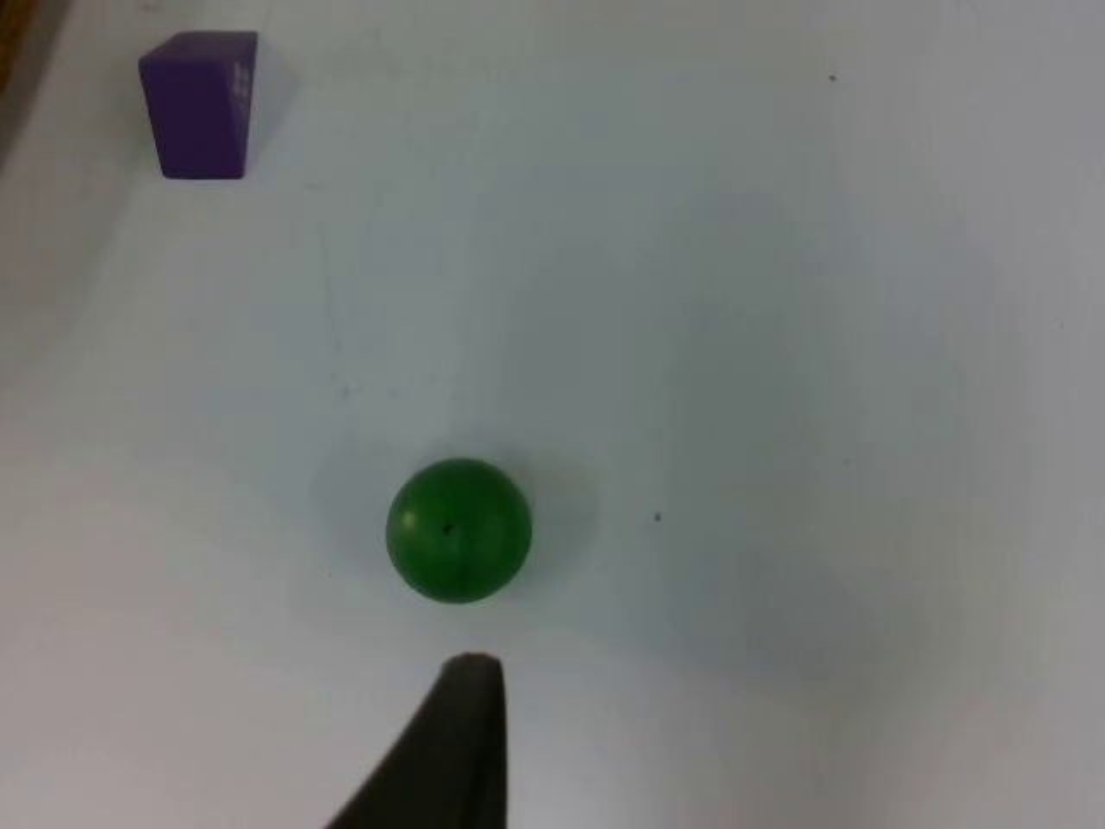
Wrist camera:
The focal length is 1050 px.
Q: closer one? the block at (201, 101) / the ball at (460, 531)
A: The ball is nearer the lens.
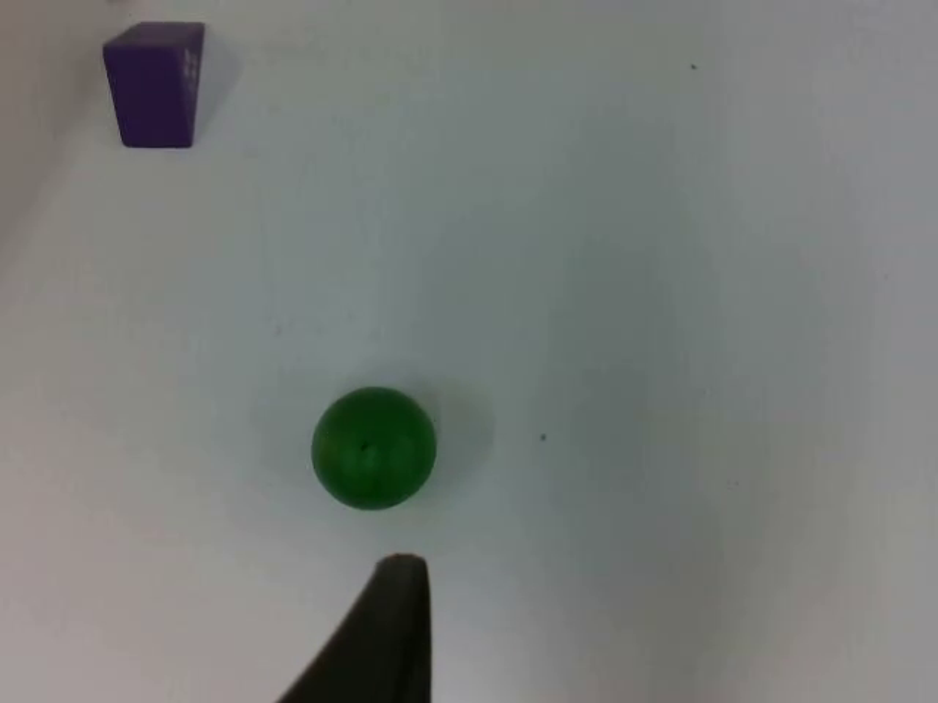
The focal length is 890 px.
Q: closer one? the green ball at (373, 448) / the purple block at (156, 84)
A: The green ball is nearer the lens.
